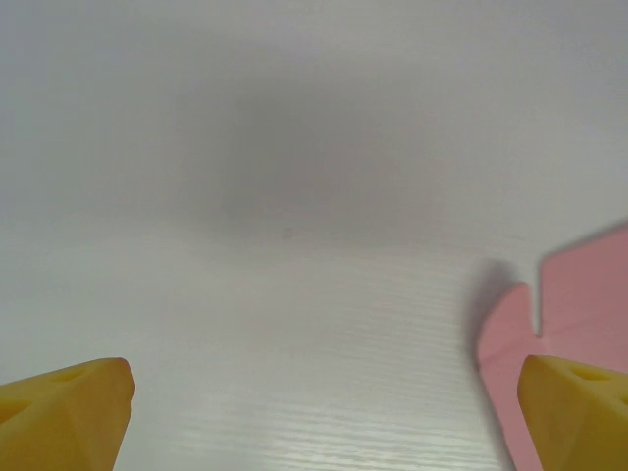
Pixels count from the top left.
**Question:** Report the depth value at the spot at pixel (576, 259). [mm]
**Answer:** 196 millimetres

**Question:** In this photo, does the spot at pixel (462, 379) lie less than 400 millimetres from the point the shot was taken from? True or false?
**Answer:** True

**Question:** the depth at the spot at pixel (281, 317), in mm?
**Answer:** 189 millimetres

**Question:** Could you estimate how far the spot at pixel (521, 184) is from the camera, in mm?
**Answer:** 198 millimetres

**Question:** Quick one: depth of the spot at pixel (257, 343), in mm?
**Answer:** 188 millimetres

